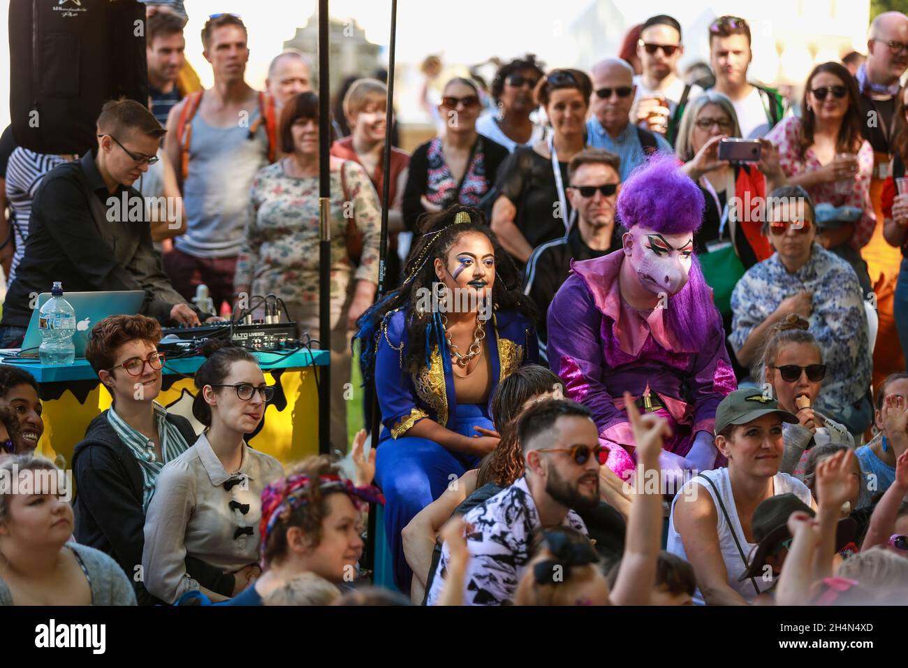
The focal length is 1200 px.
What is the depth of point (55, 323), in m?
4.461
